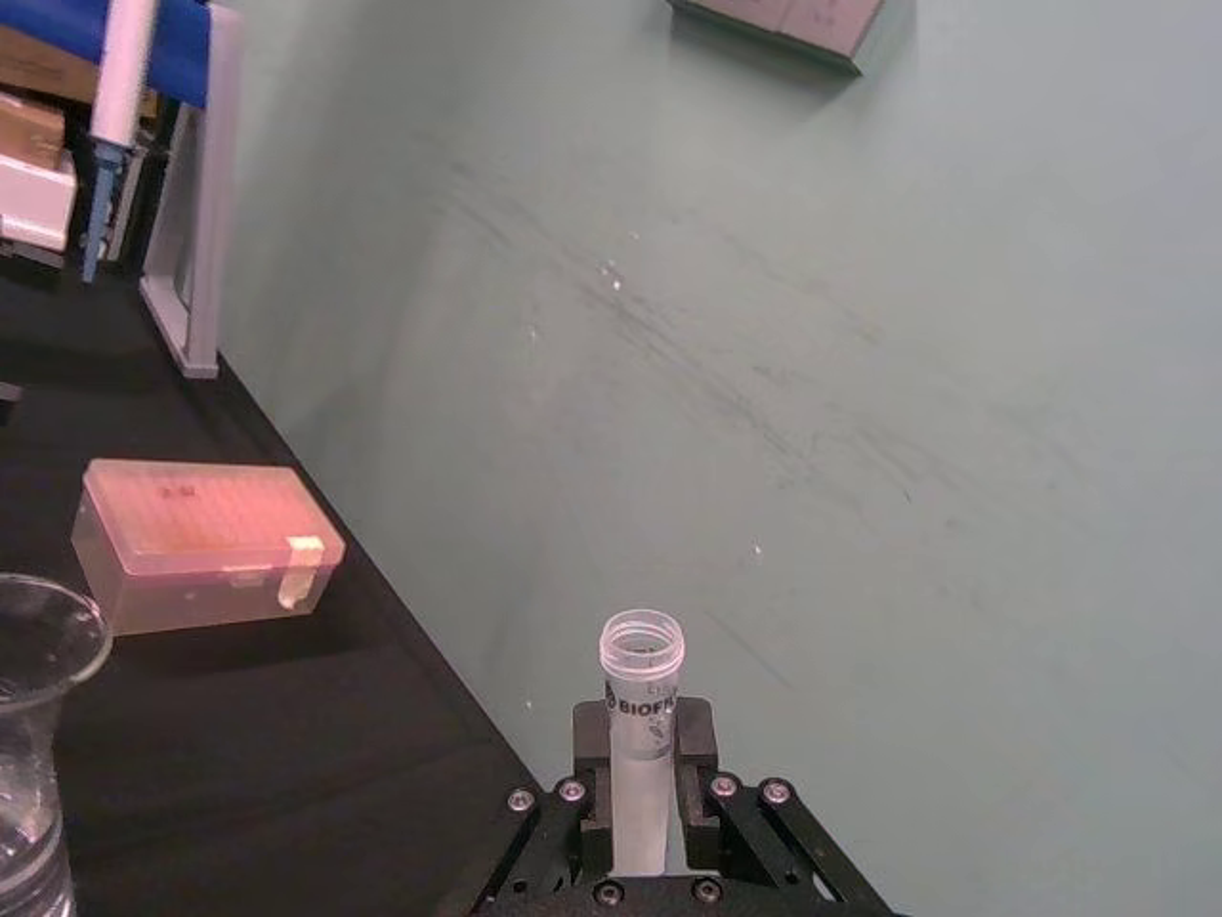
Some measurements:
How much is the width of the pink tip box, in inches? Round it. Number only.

4

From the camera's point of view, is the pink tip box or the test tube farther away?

pink tip box

